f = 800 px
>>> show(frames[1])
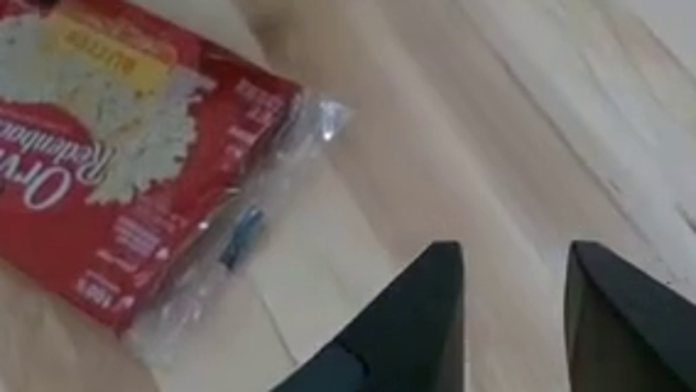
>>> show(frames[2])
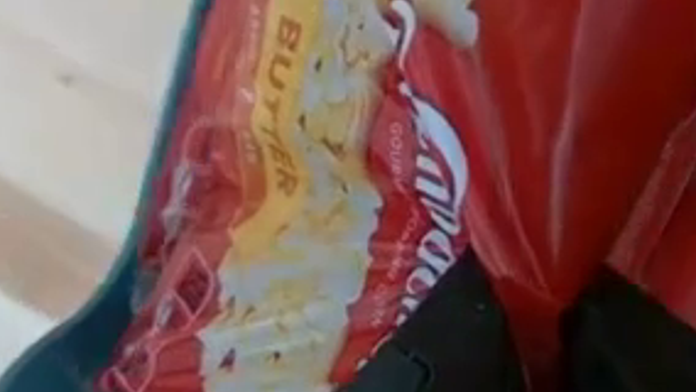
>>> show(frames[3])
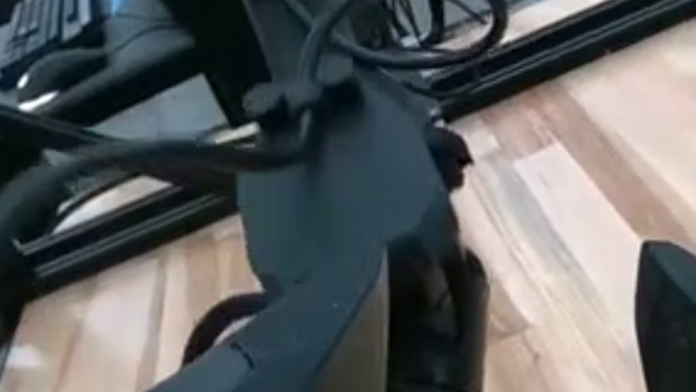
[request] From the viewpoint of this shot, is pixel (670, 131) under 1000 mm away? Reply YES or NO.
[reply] YES
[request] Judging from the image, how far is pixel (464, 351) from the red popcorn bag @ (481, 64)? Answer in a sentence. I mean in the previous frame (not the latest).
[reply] The 3D distance between pixel (464, 351) and the red popcorn bag @ (481, 64) comes to 35 mm.
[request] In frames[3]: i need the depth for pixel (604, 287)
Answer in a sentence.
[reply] Relative to the camera, pixel (604, 287) sits at a depth of 506 mm.
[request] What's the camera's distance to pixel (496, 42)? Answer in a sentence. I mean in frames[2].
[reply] Looking through the camera, pixel (496, 42) is about 91 mm away.
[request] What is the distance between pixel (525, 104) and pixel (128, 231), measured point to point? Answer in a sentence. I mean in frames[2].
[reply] Pixel (128, 231) lies at a distance from pixel (525, 104) of about 209 mm.
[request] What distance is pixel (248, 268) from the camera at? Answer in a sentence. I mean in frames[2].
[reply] From the lens, pixel (248, 268) is about 148 mm away.
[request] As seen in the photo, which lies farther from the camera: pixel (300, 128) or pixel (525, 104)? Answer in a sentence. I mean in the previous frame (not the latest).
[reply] Between pixel (525, 104) and pixel (300, 128), the one that lies farther from the camera is pixel (300, 128).
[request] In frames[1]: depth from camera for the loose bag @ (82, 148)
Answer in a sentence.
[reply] The loose bag @ (82, 148) has a depth from the camera of 311 mm.
